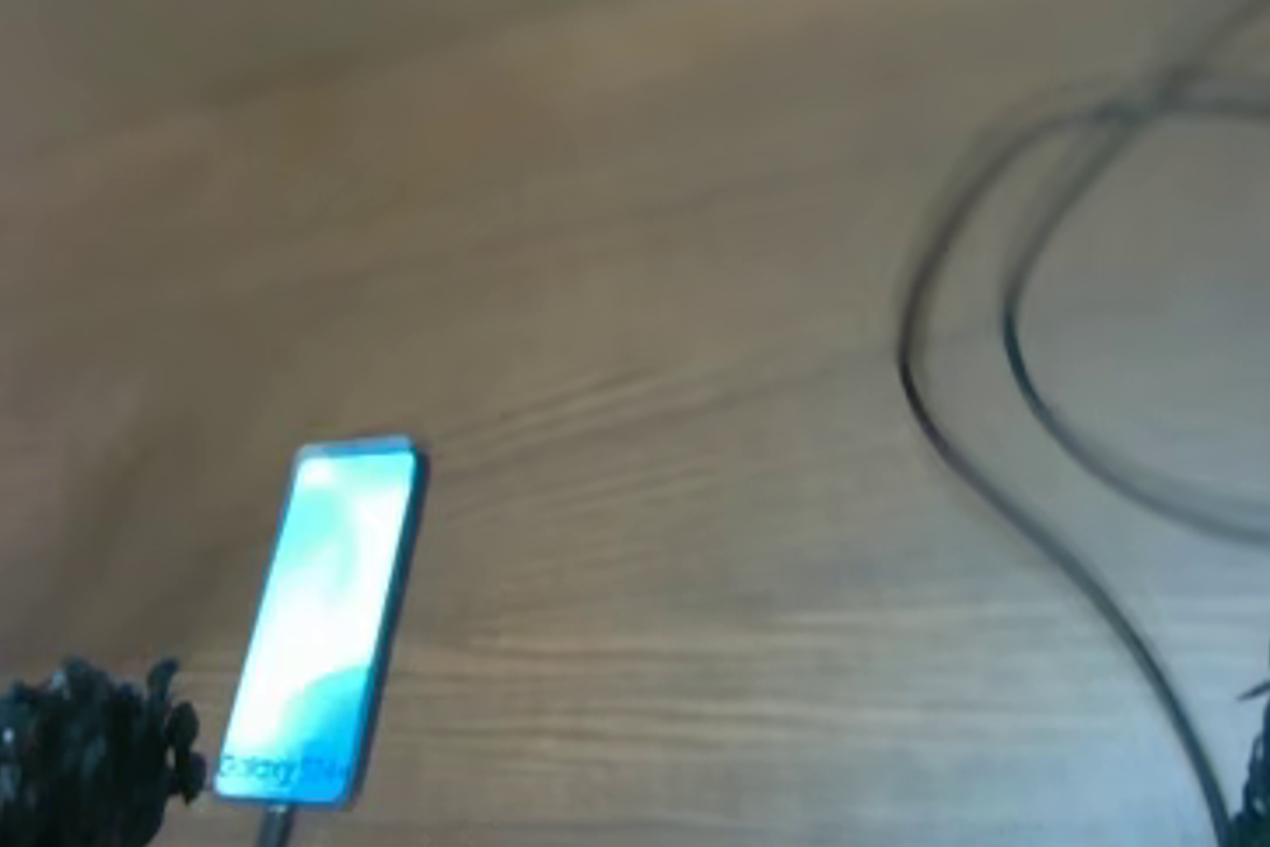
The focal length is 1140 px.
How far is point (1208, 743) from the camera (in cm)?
36.4
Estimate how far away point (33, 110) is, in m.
0.792
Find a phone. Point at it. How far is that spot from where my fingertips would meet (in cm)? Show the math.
Where the fingertips would meet: pixel (711, 733), depth ≈ 9.5 cm
Phone: pixel (299, 726), depth ≈ 49.3 cm
Forward = object depth − fingertip depth = 49.3 − 9.5 = 39.8 cm
Right of the fingertips ≈ -18.1 cm
Down from the fingertips ≈ 14.4 cm
Total distance = √(forward² + right² + down²) = √(39.8² + (-18.1)² + 14.4²) = 46.0 cm
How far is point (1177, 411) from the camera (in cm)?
41.9
